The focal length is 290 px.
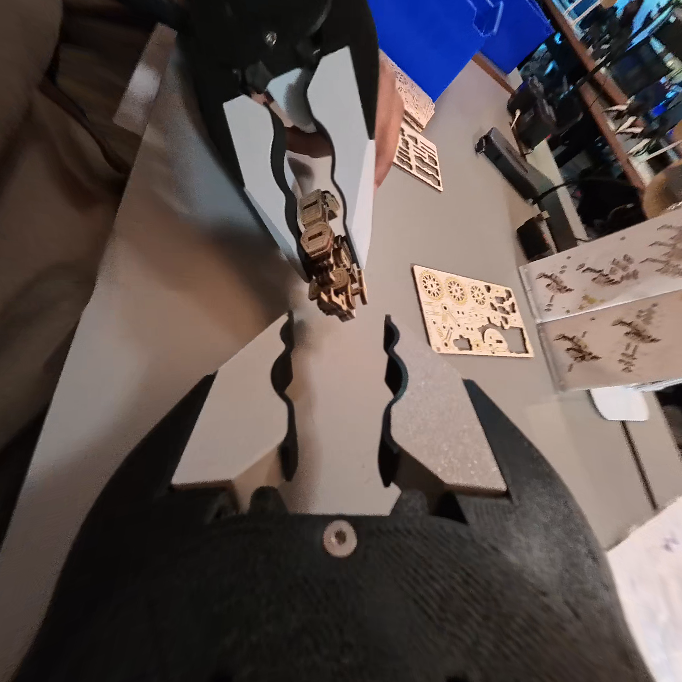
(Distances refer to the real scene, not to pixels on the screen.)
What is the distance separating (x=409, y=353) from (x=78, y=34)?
32.3 cm

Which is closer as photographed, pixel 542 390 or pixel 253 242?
pixel 253 242

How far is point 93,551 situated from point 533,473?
0.293 ft

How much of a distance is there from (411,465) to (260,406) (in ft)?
0.14

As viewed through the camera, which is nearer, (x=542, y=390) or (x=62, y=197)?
(x=62, y=197)

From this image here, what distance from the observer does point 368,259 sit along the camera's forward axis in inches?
10.11

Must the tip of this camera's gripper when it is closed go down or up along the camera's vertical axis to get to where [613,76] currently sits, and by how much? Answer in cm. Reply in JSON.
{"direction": "up", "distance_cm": 208.0}

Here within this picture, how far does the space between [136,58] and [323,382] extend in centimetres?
29.2

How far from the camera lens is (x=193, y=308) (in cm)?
16.9

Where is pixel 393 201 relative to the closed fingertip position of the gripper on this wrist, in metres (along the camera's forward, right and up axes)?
(0.155, 0.057, 0.135)

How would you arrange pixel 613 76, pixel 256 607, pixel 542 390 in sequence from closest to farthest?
pixel 256 607 → pixel 542 390 → pixel 613 76

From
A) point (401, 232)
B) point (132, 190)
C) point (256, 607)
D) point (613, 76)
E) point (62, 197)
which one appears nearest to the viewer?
point (256, 607)

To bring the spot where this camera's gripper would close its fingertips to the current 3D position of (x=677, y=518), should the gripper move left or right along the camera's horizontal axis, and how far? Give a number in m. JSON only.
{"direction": "right", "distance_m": 0.442}

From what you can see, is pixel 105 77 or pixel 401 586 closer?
pixel 401 586

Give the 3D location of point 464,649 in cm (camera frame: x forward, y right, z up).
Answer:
(3.9, 1.7, -4.2)

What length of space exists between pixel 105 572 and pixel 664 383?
563 mm

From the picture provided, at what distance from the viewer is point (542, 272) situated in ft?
1.24

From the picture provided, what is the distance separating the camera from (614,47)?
181.3cm

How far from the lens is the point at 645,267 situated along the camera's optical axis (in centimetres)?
31.5

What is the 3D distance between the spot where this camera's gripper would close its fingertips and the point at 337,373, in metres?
0.06

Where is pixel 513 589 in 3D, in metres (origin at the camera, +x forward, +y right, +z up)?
(0.044, 0.027, -0.038)

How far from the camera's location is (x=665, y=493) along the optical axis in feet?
1.26

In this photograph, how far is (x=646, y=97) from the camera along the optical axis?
148.8cm

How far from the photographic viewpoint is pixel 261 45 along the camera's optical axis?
13.7 cm

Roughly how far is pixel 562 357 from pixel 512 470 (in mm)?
353

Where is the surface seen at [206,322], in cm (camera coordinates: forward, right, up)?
(17.0, -8.0, 1.1)

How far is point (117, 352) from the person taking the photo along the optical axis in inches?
5.65
